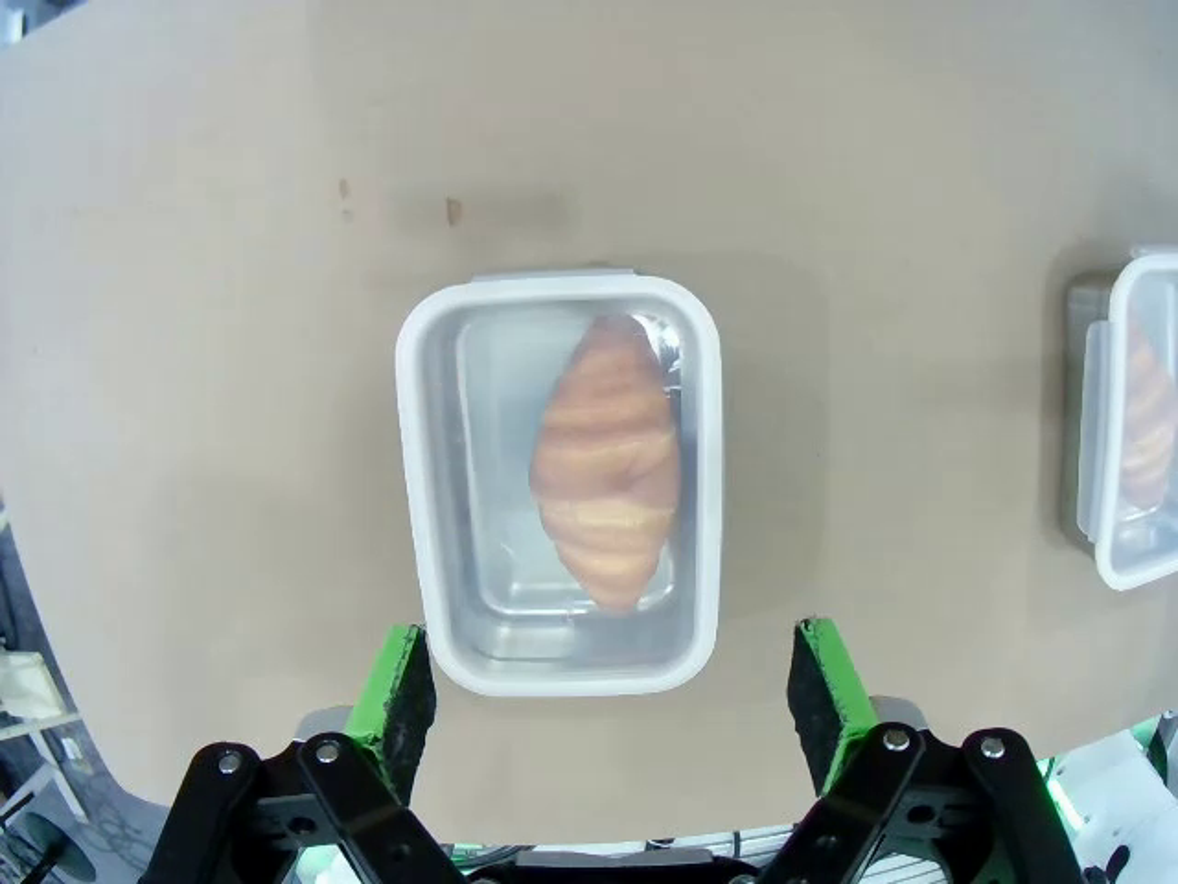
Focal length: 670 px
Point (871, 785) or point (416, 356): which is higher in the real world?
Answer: It's point (871, 785).
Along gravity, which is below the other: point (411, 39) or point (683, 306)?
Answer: Point (411, 39) is lower.
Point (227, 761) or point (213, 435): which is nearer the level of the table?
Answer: Point (213, 435) is lower.
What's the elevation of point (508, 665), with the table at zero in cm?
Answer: It's 5.1 cm up.
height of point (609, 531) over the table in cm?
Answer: It's 4.6 cm up.
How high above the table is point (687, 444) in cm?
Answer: Its height is 3.6 cm.
